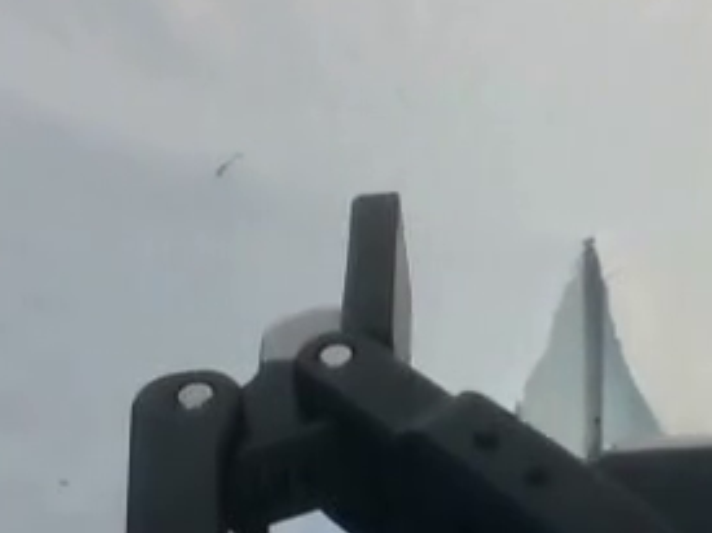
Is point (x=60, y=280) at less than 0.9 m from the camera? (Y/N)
Y.
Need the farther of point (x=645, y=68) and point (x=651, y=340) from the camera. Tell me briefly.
Between point (x=645, y=68) and point (x=651, y=340), the greater distance from the camera belongs to point (x=651, y=340).
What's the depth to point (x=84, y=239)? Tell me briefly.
In this image, the depth of point (x=84, y=239) is roughly 0.673 m.
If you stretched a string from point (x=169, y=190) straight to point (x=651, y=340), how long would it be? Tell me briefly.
Measured in 3D, the distance from point (x=169, y=190) to point (x=651, y=340) is 0.225 m.
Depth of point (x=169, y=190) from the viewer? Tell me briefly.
Point (x=169, y=190) has a depth from the camera of 0.655 m.
